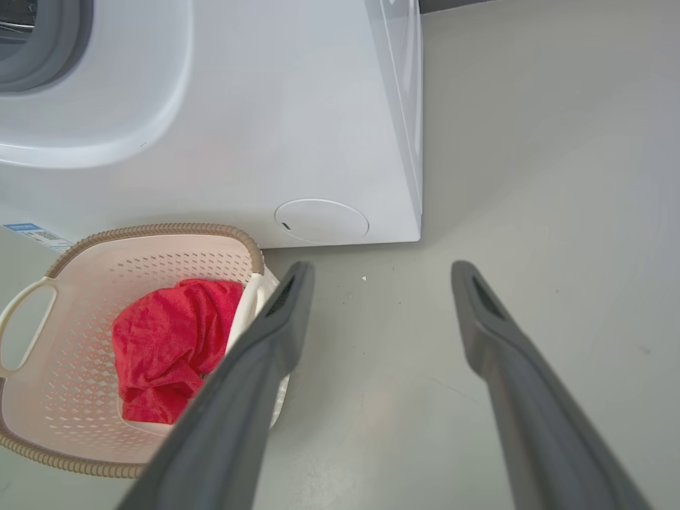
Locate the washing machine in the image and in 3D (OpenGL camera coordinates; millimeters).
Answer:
(279, 107), at (-46, 113, -270)

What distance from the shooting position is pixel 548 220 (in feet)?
1.393

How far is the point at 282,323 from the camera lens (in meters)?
0.087

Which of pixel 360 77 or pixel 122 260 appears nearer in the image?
pixel 360 77

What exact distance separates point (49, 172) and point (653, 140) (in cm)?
73.5

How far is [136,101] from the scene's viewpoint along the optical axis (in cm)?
30.7

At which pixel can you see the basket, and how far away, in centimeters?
[159,229], 41.7 centimeters

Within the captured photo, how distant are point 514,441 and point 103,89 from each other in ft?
1.230

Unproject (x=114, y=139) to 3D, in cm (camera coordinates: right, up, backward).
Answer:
(-21.5, 11.1, -35.0)

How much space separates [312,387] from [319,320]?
0.084 m

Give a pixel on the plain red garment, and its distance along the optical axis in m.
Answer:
[165, 346], 0.421 m

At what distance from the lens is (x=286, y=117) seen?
27.9cm

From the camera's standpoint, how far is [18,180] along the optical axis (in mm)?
417

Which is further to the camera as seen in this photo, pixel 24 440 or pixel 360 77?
pixel 24 440

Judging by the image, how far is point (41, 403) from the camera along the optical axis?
1.341 ft

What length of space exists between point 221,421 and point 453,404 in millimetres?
366

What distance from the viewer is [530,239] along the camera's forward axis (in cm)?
42.2

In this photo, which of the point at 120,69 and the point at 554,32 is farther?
the point at 554,32

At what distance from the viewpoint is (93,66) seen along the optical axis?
0.282 metres

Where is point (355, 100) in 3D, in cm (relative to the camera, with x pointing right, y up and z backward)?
(1.2, 11.5, -25.7)
